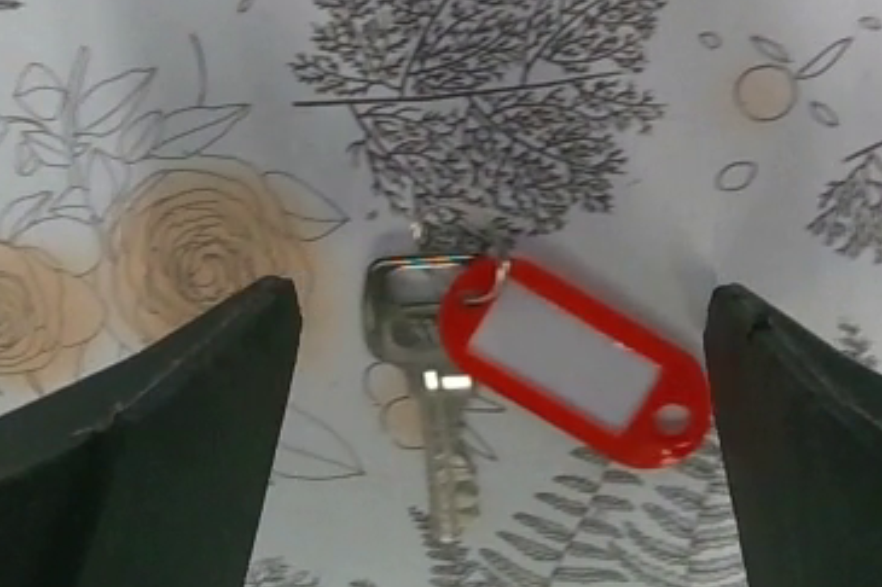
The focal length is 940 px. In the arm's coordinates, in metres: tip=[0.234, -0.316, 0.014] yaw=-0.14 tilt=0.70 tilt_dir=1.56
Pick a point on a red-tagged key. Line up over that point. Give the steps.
Red-tagged key: at (552, 349)
Going straight down, the gripper lands at: (494, 295)
Gap right in the image ≈ 0.010 m
Gap up in the image ≈ -0.010 m
Image right, in the arm's axes = (cos(yaw), sin(yaw)) = (cos(-0.14), sin(-0.14)) = (0.990, -0.140)
Image up, in the arm's axes = (-sin(yaw), cos(yaw)) = (0.140, 0.990)
Move = gap right × image right + gap up × image up = 0.010 × (0.990, -0.140) + (-0.010) × (0.140, 0.990) = (0.009, -0.011) m
New position = tip + move = (0.234, -0.316) + (0.009, -0.011) = (0.243, -0.327) m
Distance to move = √(0.009² + (-0.011)²) = 0.014 m
Lined up before moving (within 0.02 m)? 0.014 < 0.02, so yes
